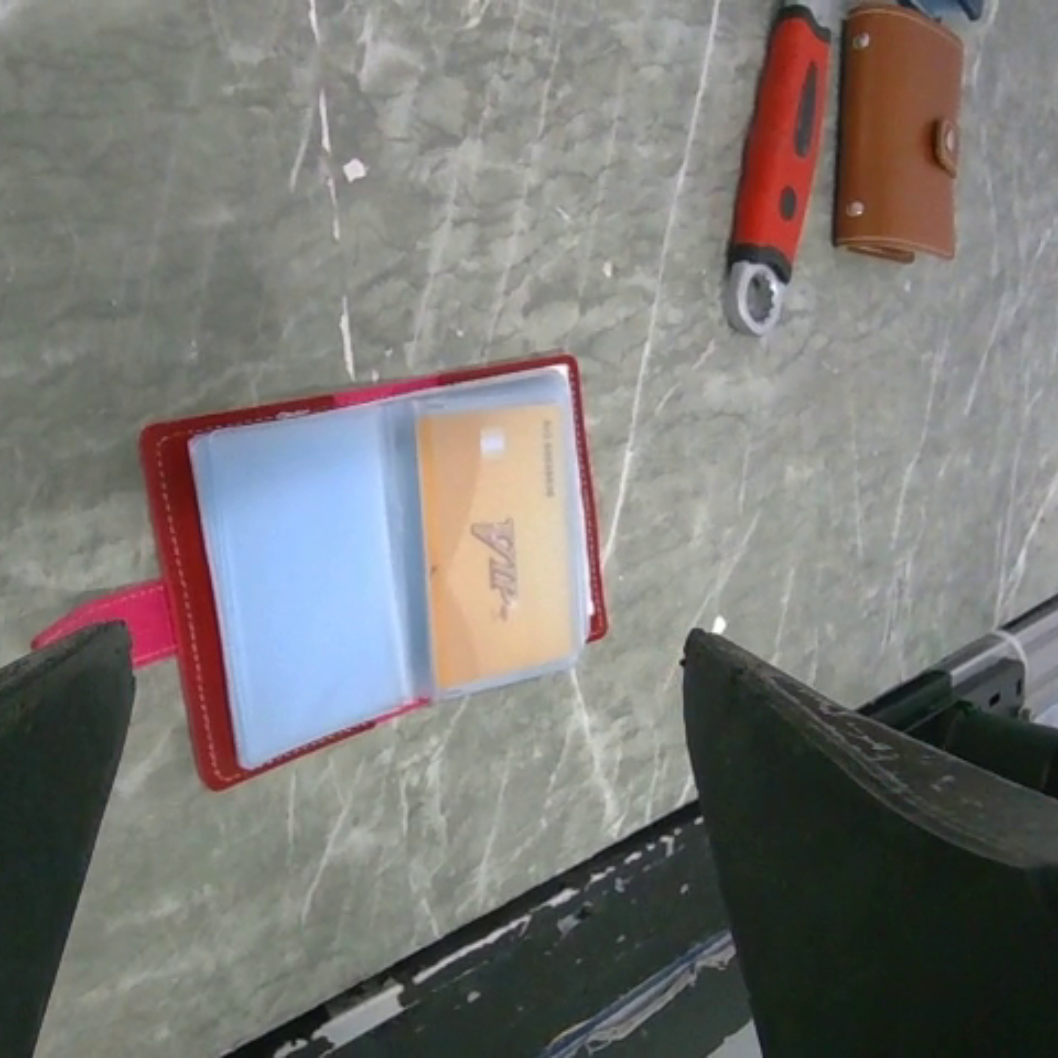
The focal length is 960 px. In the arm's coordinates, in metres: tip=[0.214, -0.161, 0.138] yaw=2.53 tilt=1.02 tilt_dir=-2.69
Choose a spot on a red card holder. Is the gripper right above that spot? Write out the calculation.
Red card holder: pixel (162, 607)
Where the gripper would land: (113, 579)
Offset right in the image ≈ 0.013 m
Offset up in the image ≈ -0.008 m
Image right, in the arm's axes = (cos(yaw), sin(yaw)) = (cos(2.53), sin(2.53)) = (-0.819, 0.574)
Image up, in the arm's axes = (-sin(yaw), cos(yaw)) = (-0.574, -0.819)
Move = offset right · image right + offset up · image up = 0.013 · (-0.819, 0.574) + (-0.008) · (-0.574, -0.819) = (-0.006, 0.014) m
Goal = tip + move = (0.214, -0.161) + (-0.006, 0.014) = (0.208, -0.147) m
Length of the move = √((-0.006)² + 0.014²) = 0.015 m
Lined up (within 0.02 m)? 0.015 < 0.02, so yes
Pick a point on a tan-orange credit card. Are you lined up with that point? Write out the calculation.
Tan-orange credit card: pixel (494, 479)
Where the gripper would land: (113, 579)
Offset right in the image ≈ 0.113 m
Offset up in the image ≈ 0.028 m
Image right, in the arm's axes = (cos(yaw), sin(yaw)) = (cos(2.53), sin(2.53)) = (-0.819, 0.574)
Image up, in the arm's axes = (-sin(yaw), cos(yaw)) = (-0.574, -0.819)
Move = offset right · image right + offset up · image up = 0.113 · (-0.819, 0.574) + 0.028 · (-0.574, -0.819) = (-0.109, 0.042) m
Goal = tip + move = (0.214, -0.161) + (-0.109, 0.042) = (0.105, -0.119) m
Length of the move = √((-0.109)² + 0.042²) = 0.117 m
Lined up (within 0.02 m)? 0.117 ≥ 0.02, so no
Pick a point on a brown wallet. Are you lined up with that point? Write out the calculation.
Brown wallet: pixel (902, 54)
Where the gripper would land: (113, 579)
Offset right in the image ≈ 0.344 m
Offset up in the image ≈ 0.223 m
Image right, in the arm's axes = (cos(yaw), sin(yaw)) = (cos(2.53), sin(2.53)) = (-0.819, 0.574)
Image up, in the arm's axes = (-sin(yaw), cos(yaw)) = (-0.574, -0.819)
Move = offset right · image right + offset up · image up = 0.344 · (-0.819, 0.574) + 0.223 · (-0.574, -0.819) = (-0.410, 0.015) m
Goal = tip + move = (0.214, -0.161) + (-0.410, 0.015) = (-0.196, -0.146) m
Length of the move = √((-0.410)² + 0.015²) = 0.410 m
Lined up (within 0.02 m)? 0.410 ≥ 0.02, so no
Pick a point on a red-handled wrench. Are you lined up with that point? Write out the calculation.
Red-handled wrench: pixel (792, 87)
Where the gripper would land: (113, 579)
Offset right in the image ≈ 0.268 m
Offset up in the image ≈ 0.191 m
Image right, in the arm's axes = (cos(yaw), sin(yaw)) = (cos(2.53), sin(2.53)) = (-0.819, 0.574)
Image up, in the arm's axes = (-sin(yaw), cos(yaw)) = (-0.574, -0.819)
Move = offset right · image right + offset up · image up = 0.268 · (-0.819, 0.574) + 0.191 · (-0.574, -0.819) = (-0.329, -0.003) m
Goal = tip + move = (0.214, -0.161) + (-0.329, -0.003) = (-0.115, -0.164) m
Length of the move = √((-0.329)² + (-0.003)²) = 0.329 m
Lined up (within 0.02 m)? 0.329 ≥ 0.02, so no
